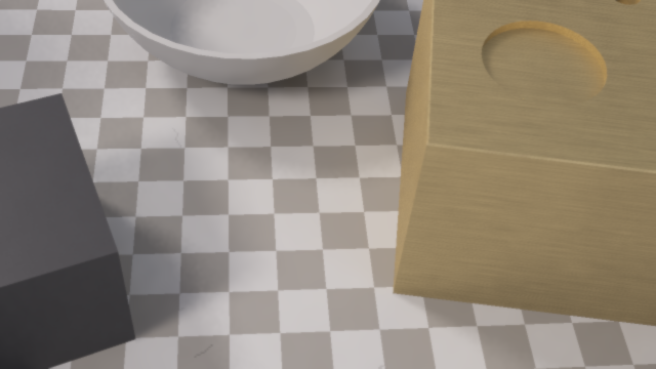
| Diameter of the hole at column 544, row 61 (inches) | 1.6 |
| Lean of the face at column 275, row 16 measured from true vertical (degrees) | 90 |
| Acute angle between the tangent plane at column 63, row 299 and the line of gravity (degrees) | 0 |
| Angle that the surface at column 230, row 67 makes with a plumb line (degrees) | 20 |
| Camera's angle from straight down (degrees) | 40 |
